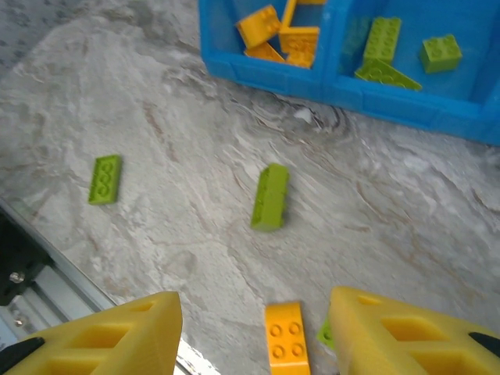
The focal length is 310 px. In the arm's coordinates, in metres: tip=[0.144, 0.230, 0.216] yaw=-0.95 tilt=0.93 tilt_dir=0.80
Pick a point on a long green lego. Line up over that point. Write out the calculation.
Long green lego: pixel (269, 206)
Spot straight below the gripper: (308, 325)
Offset right in the image ~ -0.024 m
Offset up in the image ~ 0.103 m
Image right, in the arm's axes = (cos(yaw), sin(yaw)) = (cos(-0.95), sin(-0.95)) = (0.582, -0.813)
Image up, in the arm's axes = (-sin(yaw), cos(yaw)) = (0.813, 0.582)
Move = offset right * image right + offset up * image up = -0.024 * (0.582, -0.813) + 0.103 * (0.813, 0.582) = (0.070, 0.079) m
Target = tip + move = (0.144, 0.230) + (0.070, 0.079) = (0.214, 0.309) m
Distance to move = sqrt(0.070**2 + 0.079**2) = 0.106 m
Lined up already (within 0.02 m)? 0.106 >= 0.02, so no
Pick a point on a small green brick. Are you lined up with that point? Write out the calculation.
Small green brick: pixel (103, 193)
Spot straight below the gripper: (308, 325)
Offset right in the image ~ -0.229 m
Offset up in the image ~ 0.150 m
Image right, in the arm's axes = (cos(yaw), sin(yaw)) = (cos(-0.95), sin(-0.95)) = (0.582, -0.813)
Image up, in the arm's axes = (-sin(yaw), cos(yaw)) = (0.813, 0.582)
Move = offset right * image right + offset up * image up = -0.229 * (0.582, -0.813) + 0.150 * (0.813, 0.582) = (-0.011, 0.273) m
Target = tip + move = (0.144, 0.230) + (-0.011, 0.273) = (0.133, 0.503) m
Distance to move = sqrt((-0.011)**2 + 0.273**2) = 0.273 m
Lined up (within 0.02 m)? 0.273 >= 0.02, so no
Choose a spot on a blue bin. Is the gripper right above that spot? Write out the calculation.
Blue bin: pixel (457, 103)
Spot straight below the gripper: (308, 325)
Offset right in the image ~ 0.151 m
Offset up in the image ~ 0.172 m
Image right, in the arm's axes = (cos(yaw), sin(yaw)) = (cos(-0.95), sin(-0.95)) = (0.582, -0.813)
Image up, in the arm's axes = (-sin(yaw), cos(yaw)) = (0.813, 0.582)
Move = offset right * image right + offset up * image up = 0.151 * (0.582, -0.813) + 0.172 * (0.813, 0.582) = (0.228, -0.023) m
Target = tip + move = (0.144, 0.230) + (0.228, -0.023) = (0.372, 0.207) m
Distance to move = sqrt(0.228**2 + (-0.023)**2) = 0.229 m
Lined up (within 0.02 m)? 0.229 >= 0.02, so no
